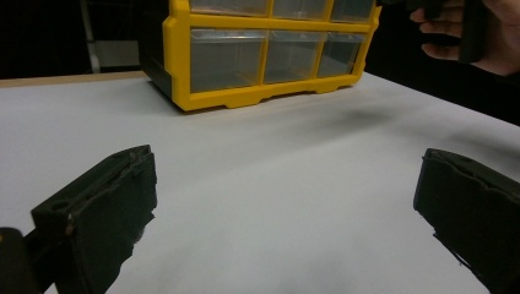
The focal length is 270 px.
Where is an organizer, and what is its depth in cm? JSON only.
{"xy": [233, 52], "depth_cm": 35.6}
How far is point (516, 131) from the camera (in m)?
0.465
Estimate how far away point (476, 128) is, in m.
0.453
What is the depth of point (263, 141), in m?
0.321
